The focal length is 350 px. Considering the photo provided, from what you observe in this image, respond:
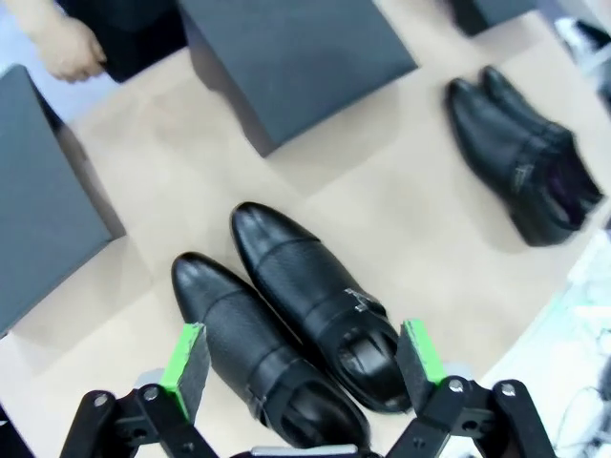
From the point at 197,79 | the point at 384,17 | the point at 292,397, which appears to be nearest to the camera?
the point at 292,397

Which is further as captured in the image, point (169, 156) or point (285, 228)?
point (169, 156)

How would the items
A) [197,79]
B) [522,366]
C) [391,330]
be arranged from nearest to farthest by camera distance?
[391,330], [197,79], [522,366]

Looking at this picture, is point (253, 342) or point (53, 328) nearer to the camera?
point (253, 342)

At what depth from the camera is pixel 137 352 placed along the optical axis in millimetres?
341

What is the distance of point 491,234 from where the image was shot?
421 mm

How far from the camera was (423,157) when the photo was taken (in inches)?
16.70

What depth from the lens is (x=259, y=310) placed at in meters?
0.315

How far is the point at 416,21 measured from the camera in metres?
0.469

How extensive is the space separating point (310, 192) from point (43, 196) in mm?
294

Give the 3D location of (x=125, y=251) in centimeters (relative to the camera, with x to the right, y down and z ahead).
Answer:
(-20.4, 1.9, 35.7)

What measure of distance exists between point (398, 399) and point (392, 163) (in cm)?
27.4

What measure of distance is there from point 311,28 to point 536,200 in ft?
1.112

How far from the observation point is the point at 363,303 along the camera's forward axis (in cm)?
30.1

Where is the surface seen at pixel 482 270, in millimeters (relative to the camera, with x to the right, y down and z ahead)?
(232, 47, 411)

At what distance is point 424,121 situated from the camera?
43.4 cm

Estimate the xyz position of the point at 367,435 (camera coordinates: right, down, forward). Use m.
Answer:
(0.056, 0.181, 0.273)

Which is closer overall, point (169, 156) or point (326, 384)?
point (326, 384)

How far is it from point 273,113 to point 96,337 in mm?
317

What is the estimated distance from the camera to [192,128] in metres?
0.391

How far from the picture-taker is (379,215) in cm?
40.3

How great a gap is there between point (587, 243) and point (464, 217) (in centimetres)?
27.6

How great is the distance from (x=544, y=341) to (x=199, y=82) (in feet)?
2.472
